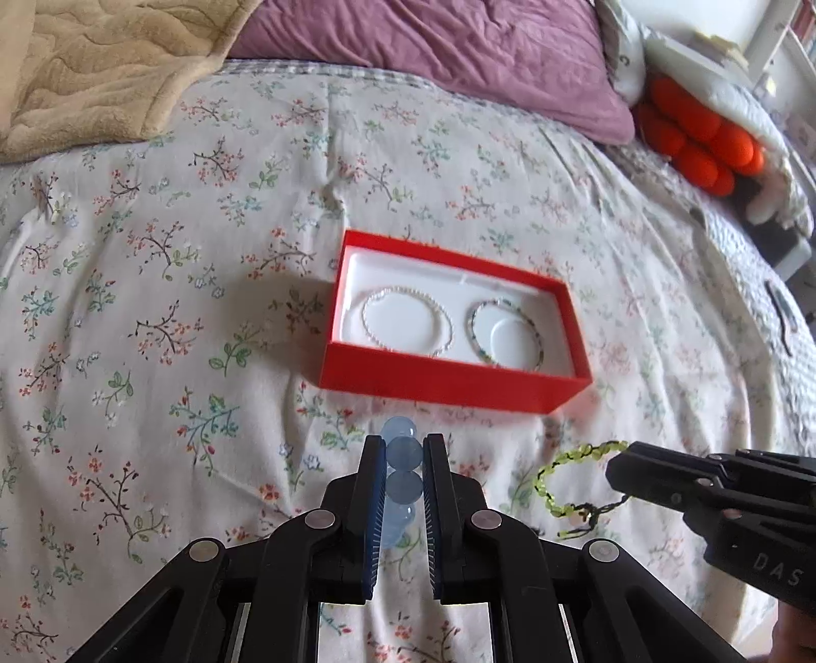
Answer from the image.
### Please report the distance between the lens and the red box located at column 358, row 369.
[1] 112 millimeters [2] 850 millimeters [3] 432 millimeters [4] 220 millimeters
[4]

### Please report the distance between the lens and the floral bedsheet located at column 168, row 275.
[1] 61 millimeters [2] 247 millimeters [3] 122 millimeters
[2]

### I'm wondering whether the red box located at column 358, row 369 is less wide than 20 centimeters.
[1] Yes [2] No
[1]

